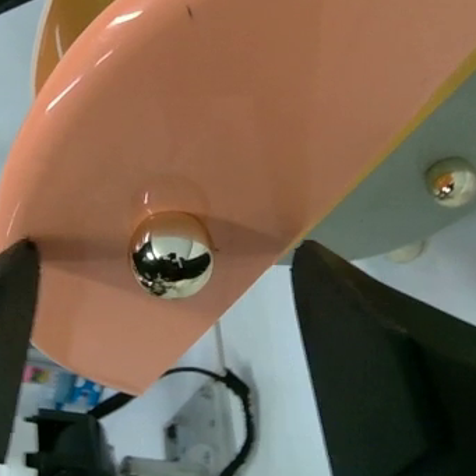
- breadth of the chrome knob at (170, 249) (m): 0.021
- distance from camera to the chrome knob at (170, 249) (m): 0.138
